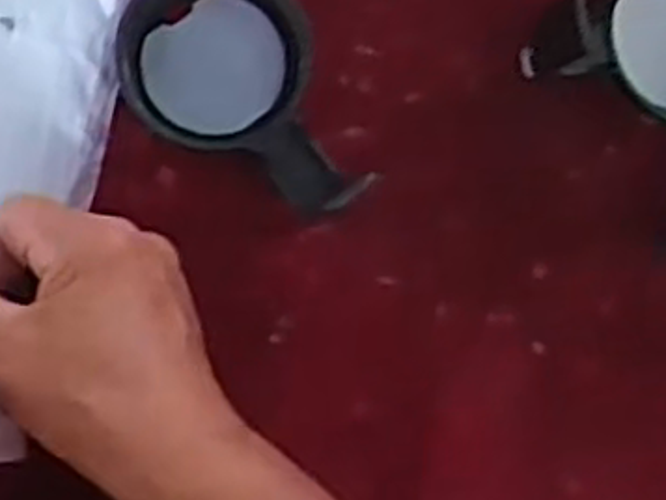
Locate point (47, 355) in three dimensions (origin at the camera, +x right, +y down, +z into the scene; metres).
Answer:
(-0.089, 0.033, 0.396)

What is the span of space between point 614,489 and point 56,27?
0.929ft

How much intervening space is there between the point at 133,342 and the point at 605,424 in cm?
21.2

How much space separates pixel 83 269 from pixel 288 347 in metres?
0.122

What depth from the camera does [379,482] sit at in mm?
508

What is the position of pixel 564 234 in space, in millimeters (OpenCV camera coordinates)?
(92, -6, 514)

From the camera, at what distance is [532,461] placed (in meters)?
0.512

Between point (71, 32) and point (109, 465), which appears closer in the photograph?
point (109, 465)

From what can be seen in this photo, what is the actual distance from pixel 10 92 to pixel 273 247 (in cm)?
11.6

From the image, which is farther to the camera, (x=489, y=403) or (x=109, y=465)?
(x=489, y=403)

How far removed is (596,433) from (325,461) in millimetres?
109

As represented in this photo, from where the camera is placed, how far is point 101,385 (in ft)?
1.273

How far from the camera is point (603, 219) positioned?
51.4 cm

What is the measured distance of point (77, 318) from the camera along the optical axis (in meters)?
0.397

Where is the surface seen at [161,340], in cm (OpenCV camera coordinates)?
(-5.4, 2.9, 40.2)

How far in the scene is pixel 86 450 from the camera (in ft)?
1.276

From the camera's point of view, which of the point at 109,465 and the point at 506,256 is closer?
the point at 109,465

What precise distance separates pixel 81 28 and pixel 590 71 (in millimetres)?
195

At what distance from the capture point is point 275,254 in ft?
1.650

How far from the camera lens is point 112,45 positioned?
1.592 ft

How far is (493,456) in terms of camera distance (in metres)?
0.513
